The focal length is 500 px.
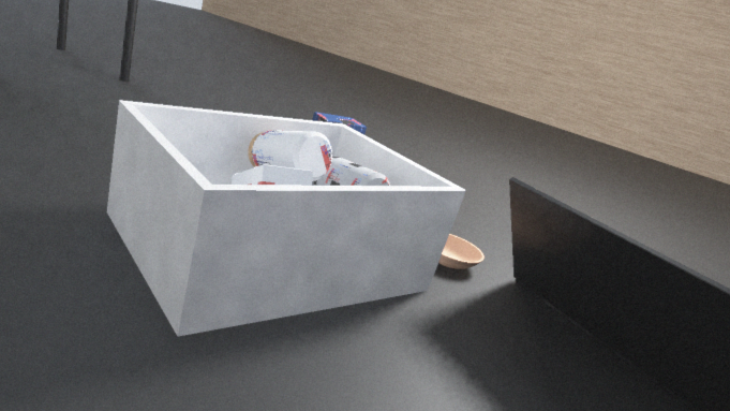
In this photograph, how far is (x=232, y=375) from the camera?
1.611ft

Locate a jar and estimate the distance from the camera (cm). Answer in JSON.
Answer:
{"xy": [292, 150], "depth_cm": 68.5}

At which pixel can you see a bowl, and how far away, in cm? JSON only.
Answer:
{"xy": [460, 252], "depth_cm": 94.4}

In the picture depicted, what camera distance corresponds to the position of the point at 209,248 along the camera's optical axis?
49.4 centimetres

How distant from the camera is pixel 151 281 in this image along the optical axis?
575 millimetres

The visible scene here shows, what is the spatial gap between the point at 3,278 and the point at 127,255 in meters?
0.14

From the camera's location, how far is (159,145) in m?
0.55

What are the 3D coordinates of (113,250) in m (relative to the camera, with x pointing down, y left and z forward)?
(0.059, 0.328, 0.628)

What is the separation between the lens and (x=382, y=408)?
514mm

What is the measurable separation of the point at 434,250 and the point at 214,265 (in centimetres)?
35.3

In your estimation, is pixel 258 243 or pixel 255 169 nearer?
pixel 258 243

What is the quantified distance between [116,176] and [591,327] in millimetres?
739

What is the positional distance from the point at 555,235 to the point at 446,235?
16.0cm

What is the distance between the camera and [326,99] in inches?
87.09

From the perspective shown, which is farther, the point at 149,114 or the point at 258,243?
the point at 149,114

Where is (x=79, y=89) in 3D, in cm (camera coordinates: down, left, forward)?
(-30.6, 75.4, 126.8)

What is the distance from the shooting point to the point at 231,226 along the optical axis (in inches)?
19.66

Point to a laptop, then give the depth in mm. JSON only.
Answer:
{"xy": [646, 309], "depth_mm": 675}

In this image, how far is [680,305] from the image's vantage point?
624mm

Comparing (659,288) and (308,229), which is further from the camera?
(659,288)
